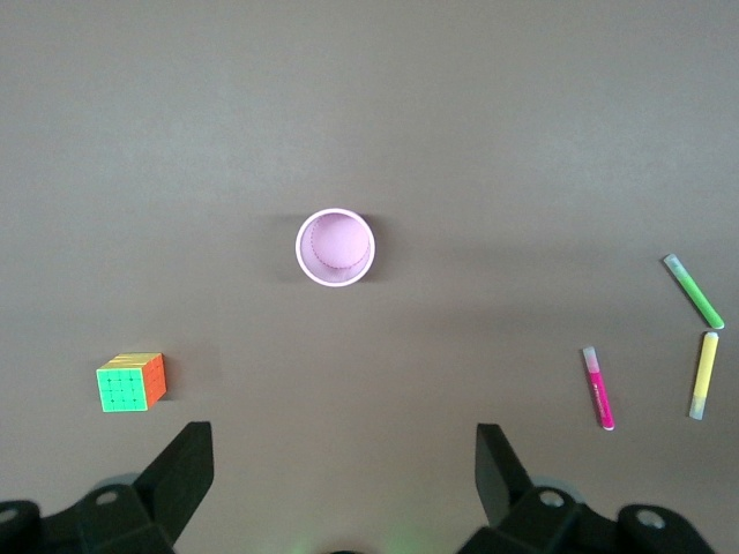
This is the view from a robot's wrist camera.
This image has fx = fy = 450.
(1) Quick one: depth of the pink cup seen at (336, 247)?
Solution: 59.5 centimeters
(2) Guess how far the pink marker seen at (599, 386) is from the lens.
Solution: 64.3 centimeters
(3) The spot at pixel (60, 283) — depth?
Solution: 61.1 centimeters
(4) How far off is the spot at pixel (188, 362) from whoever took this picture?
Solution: 63.6 centimeters
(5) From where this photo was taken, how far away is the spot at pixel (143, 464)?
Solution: 66.5 centimeters
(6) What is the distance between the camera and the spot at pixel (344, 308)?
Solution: 62.3 centimeters
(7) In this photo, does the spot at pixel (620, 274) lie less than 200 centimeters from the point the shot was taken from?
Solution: yes
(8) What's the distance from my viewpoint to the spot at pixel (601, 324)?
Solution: 63.1 centimeters
